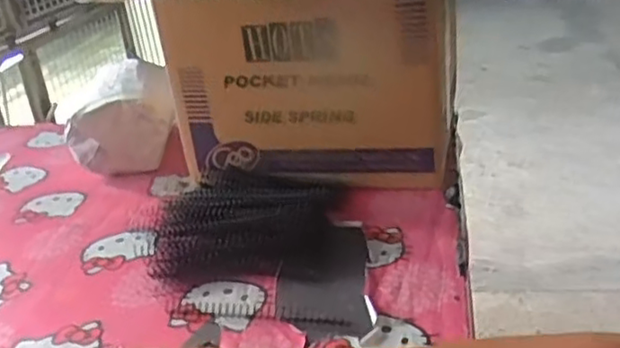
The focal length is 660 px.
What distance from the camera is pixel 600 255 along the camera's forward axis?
2092 millimetres

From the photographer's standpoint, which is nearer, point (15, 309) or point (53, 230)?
point (15, 309)

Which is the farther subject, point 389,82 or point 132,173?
point 132,173

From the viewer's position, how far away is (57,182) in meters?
0.886

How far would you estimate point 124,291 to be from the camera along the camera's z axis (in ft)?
2.074

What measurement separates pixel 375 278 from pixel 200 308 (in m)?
0.158

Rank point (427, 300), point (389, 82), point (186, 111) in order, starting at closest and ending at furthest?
point (427, 300)
point (389, 82)
point (186, 111)

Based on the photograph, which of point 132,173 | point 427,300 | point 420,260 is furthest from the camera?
point 132,173

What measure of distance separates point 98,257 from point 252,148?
0.688ft

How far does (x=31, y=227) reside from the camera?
2.529 ft

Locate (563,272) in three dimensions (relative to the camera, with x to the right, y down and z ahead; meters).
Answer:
(0.773, 0.299, 2.023)

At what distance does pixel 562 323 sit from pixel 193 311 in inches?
57.65

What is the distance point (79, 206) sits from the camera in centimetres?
80.2

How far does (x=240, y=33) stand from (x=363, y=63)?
0.141m

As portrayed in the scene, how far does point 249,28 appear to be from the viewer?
27.92 inches

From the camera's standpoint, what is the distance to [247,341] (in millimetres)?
543

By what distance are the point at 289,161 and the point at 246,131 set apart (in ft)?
0.199

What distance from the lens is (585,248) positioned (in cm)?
212.6

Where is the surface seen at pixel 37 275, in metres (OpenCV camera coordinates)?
(-0.276, 0.103, 0.673)

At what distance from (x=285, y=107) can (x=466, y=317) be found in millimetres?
315

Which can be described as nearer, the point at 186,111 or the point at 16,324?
the point at 16,324

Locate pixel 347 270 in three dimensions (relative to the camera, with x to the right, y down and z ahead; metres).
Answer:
(0.034, 0.089, 0.611)

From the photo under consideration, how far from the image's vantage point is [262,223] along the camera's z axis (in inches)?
25.50
